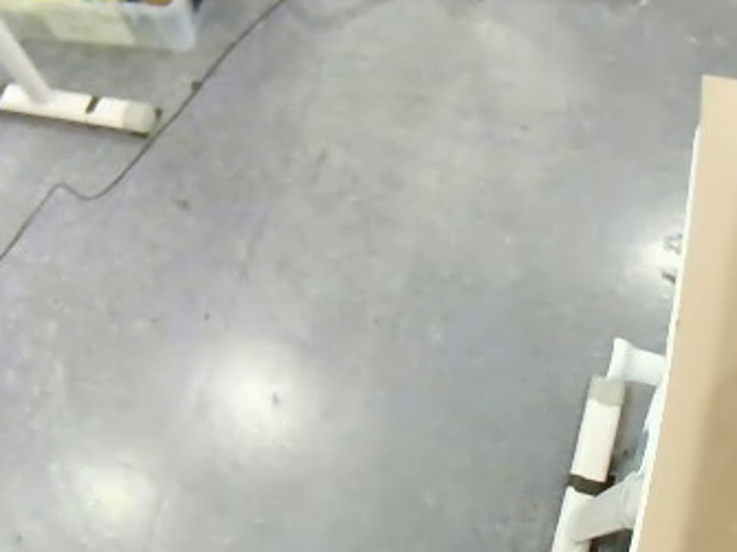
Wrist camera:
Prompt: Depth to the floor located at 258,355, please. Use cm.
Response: 136.0 cm or so.

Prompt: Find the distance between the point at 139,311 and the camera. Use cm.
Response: The camera is 141.3 cm from the point at 139,311.

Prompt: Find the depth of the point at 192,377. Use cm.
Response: About 135.8 cm from the camera.

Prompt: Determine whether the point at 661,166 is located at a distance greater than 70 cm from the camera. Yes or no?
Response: Yes.

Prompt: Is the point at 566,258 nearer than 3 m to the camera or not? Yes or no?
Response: Yes.

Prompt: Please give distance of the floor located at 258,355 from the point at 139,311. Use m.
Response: Straight line: 0.244 m.

